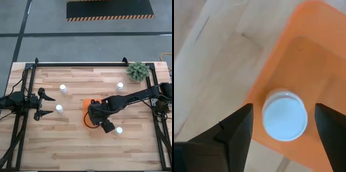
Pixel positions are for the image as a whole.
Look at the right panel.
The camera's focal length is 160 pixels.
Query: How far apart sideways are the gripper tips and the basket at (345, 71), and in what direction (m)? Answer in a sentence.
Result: The TCP must translate sideways to align with the basket at (345, 71), by 0.080 meters to the right.
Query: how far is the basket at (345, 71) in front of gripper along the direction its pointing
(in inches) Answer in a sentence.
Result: The remaining forward travel before the fingers are even with the basket at (345, 71) is 3.7 inches.
